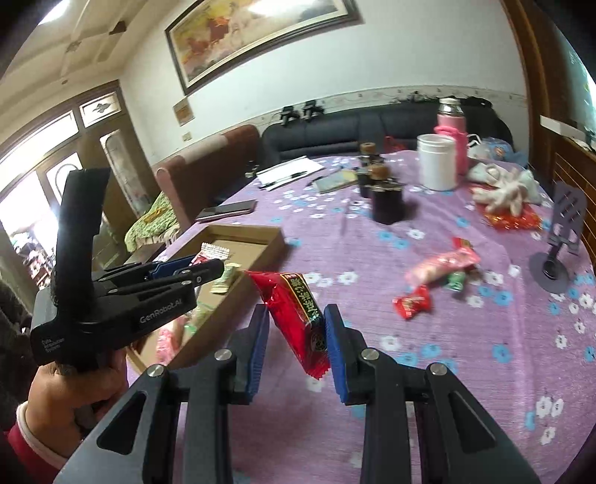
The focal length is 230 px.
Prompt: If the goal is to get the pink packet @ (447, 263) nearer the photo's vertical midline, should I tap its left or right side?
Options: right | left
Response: right

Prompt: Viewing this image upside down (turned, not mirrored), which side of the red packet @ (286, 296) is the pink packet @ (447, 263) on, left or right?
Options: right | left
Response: left

